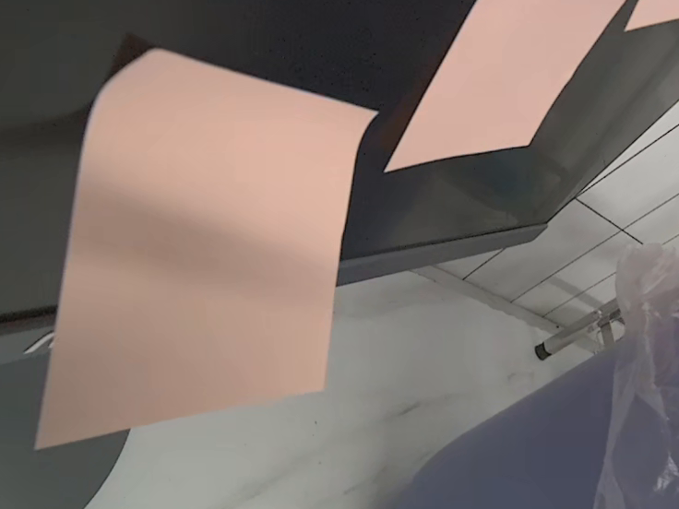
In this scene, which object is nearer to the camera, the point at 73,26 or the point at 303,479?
the point at 73,26

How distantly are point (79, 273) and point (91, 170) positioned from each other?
0.061 ft

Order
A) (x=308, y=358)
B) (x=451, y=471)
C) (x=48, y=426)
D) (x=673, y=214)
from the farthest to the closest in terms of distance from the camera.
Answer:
(x=673, y=214)
(x=451, y=471)
(x=308, y=358)
(x=48, y=426)

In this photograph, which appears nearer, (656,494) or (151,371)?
(151,371)

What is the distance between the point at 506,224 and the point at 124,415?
25.8 centimetres

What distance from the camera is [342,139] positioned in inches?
6.27

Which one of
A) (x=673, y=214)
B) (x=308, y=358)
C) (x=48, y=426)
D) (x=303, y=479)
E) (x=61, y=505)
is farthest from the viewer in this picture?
(x=673, y=214)

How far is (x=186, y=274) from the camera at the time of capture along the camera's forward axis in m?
0.135

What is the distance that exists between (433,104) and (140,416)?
0.110 meters

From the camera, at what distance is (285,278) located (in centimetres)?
15.8

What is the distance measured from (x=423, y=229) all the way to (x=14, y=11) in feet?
0.650

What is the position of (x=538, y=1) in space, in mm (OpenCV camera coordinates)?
(55, -65, 165)

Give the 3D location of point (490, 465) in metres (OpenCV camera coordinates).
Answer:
(0.085, 0.109, 0.345)

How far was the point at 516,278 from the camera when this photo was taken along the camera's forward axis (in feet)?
2.175

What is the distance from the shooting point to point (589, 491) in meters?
0.265

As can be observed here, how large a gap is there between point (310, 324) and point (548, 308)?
595mm

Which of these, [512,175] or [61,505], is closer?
[512,175]

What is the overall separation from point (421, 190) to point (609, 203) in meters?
0.412

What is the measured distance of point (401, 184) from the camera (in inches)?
8.49

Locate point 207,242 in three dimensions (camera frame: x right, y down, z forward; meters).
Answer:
(-0.028, -0.003, 0.136)

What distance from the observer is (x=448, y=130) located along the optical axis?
0.652 ft

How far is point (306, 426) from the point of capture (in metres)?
0.437

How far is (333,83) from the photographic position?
0.146 m
